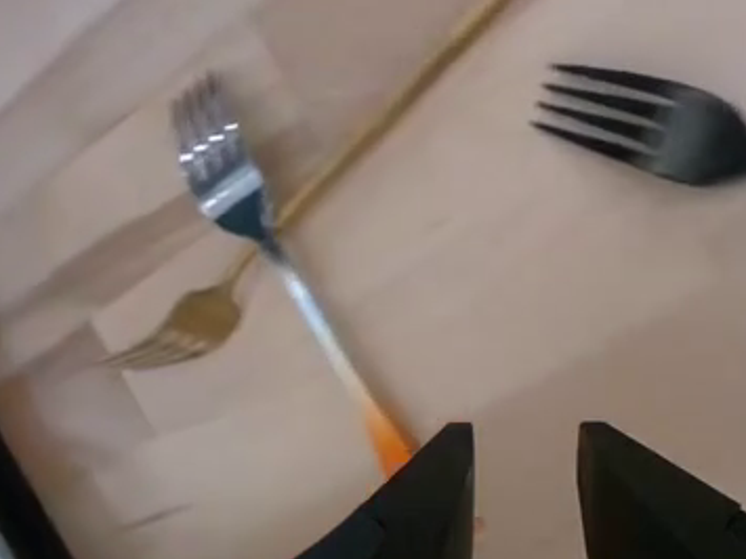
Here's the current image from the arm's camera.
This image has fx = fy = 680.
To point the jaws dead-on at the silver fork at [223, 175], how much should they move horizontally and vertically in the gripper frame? 8.6 cm to the left; 2.8 cm up
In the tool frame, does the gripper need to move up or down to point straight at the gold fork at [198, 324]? down
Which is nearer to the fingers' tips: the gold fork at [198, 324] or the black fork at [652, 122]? the black fork
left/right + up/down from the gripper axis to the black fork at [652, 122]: 4.2 cm to the right; 4.6 cm up
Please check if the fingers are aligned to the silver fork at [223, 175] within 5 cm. no
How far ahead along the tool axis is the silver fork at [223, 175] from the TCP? approximately 12.5 cm
